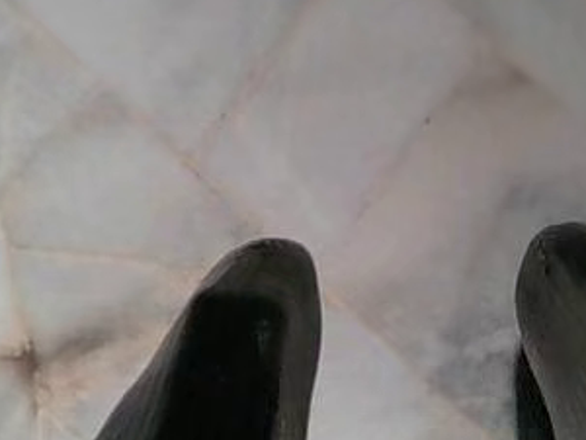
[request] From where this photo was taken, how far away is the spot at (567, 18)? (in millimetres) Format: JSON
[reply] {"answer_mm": 674}
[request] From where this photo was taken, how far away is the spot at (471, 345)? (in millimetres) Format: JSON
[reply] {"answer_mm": 653}
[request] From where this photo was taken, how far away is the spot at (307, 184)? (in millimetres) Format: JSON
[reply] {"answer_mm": 695}
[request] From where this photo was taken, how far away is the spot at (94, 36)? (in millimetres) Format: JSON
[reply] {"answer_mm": 751}
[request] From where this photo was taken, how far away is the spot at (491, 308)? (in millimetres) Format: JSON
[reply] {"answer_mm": 654}
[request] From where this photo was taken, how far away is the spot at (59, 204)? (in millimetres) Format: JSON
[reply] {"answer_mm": 732}
